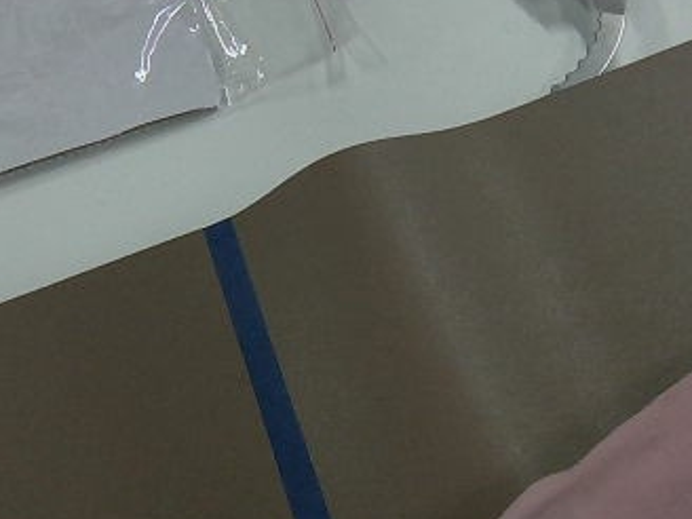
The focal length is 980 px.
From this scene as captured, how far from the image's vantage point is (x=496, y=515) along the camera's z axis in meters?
0.265

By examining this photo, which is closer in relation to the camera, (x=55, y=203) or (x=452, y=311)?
(x=452, y=311)

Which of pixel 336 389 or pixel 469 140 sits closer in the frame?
pixel 336 389

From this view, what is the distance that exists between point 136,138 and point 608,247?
290 millimetres

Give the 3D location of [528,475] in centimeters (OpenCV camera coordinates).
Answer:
(5.1, 6.1, 27.0)

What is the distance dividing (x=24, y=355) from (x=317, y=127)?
21.5cm

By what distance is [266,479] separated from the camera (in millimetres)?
286

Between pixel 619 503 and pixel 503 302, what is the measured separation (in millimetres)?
72

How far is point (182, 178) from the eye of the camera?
0.497 meters

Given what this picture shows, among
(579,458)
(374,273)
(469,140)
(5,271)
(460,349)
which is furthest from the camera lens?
(5,271)

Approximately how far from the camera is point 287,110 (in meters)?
0.508

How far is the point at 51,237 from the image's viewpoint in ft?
1.614

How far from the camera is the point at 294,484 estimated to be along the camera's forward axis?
0.928 feet

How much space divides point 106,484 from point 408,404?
93mm

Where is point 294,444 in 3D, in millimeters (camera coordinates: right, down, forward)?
(-15, 55, 290)

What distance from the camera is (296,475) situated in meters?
0.284

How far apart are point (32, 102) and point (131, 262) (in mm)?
239

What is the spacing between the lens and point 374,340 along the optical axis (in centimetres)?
30.3

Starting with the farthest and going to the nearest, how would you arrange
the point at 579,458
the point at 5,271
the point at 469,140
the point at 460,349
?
the point at 5,271 > the point at 469,140 > the point at 460,349 > the point at 579,458

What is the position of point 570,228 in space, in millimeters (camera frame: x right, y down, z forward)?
(72, -10, 311)

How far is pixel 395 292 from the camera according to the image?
12.24 inches

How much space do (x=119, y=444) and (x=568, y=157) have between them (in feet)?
0.560

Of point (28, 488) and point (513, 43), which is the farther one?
point (513, 43)
